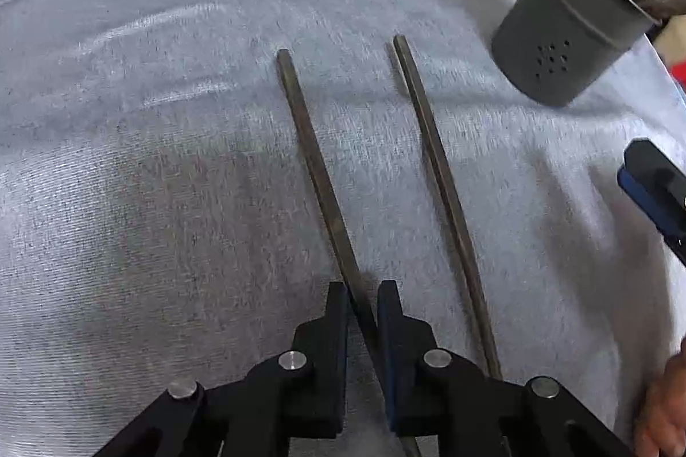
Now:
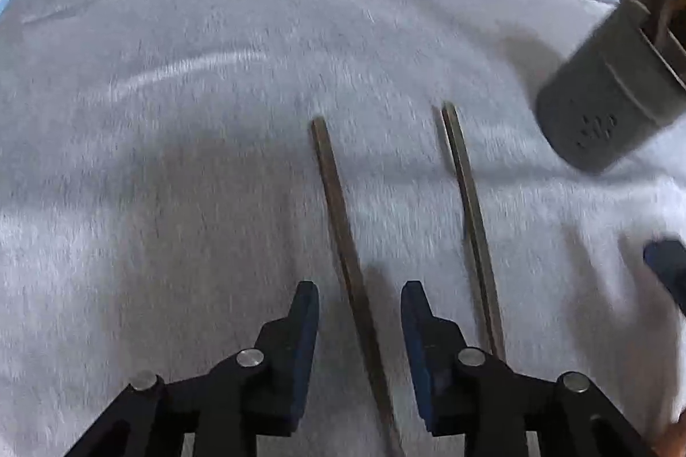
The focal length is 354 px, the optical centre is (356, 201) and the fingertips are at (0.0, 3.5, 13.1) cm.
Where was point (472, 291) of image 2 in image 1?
[435, 208]
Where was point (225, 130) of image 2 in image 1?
[185, 71]
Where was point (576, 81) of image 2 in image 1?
[527, 13]
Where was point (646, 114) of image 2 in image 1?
[601, 37]
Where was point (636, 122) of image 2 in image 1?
[592, 47]
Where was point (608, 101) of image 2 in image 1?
[560, 26]
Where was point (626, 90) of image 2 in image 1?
[576, 14]
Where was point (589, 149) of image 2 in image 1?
[547, 80]
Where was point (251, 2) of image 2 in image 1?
out of view
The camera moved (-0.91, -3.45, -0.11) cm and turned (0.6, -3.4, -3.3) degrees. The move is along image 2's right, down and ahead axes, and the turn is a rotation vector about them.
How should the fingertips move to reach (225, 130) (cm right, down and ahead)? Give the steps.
Match in image 1: (185, 71)
Lens distortion: too large to triangulate
Depth ≈ 16.0 cm
Right of the camera ≈ -6.3 cm
Down from the camera ≈ -3.4 cm
From the fingertips = (right, down, depth) − fingertips = (-6.3, -3.4, 16.0) − (0.0, 3.5, 13.1) = (-6.3, -6.9, 2.9) cm
Between the fingers? no
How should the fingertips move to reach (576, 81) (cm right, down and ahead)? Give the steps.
Match in image 1: (527, 13)
Lens distortion: too large to triangulate
Depth ≈ 17.1 cm
Right of the camera ≈ 13.0 cm
Down from the camera ≈ -7.1 cm
From the fingertips = (right, down, depth) − fingertips = (13.0, -7.1, 17.1) − (0.0, 3.5, 13.1) = (13.0, -10.6, 4.0) cm
Between the fingers? no
